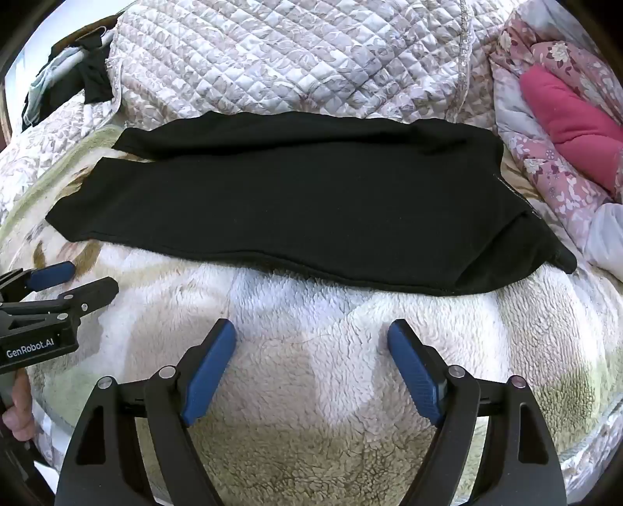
delta depth the spot at (x=470, y=277) vs the spot at (x=212, y=369)? (in mm)
=> 37 mm
delta depth the spot at (x=130, y=116) vs the spot at (x=195, y=349)? (in mm)
=> 300 mm
delta depth the spot at (x=387, y=280) vs the spot at (x=402, y=440)? (in mm)
=> 46 mm
At what distance from the camera does the spot at (x=322, y=240) appear? (in mm)
=> 142 mm
Judging from the image, how far is the spot at (x=195, y=349) from the spot at (x=470, y=277)? (in mm)
=> 145 mm
What's the spatial distance between the spot at (x=322, y=240) and the spot at (x=402, y=440)? (in mm)
=> 116 mm
